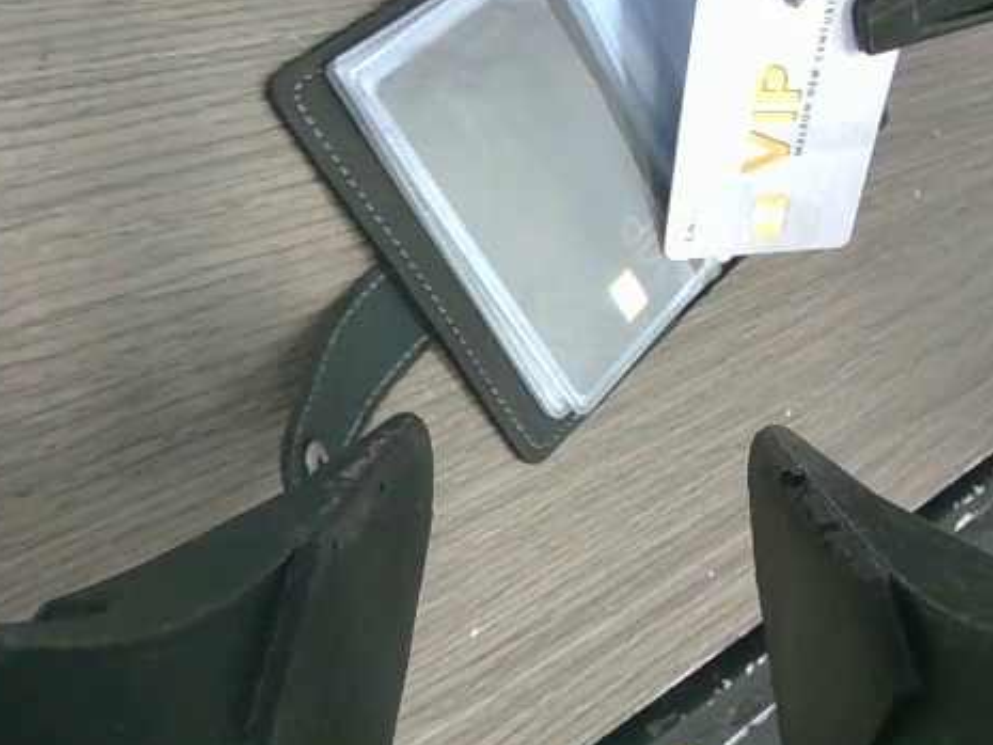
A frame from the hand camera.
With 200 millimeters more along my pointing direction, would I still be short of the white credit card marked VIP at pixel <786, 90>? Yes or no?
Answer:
No
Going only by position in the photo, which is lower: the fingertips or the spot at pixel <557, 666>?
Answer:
The spot at pixel <557, 666>
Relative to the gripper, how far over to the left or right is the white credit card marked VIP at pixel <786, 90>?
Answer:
46 millimeters right
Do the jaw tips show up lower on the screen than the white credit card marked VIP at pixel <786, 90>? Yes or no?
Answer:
Yes
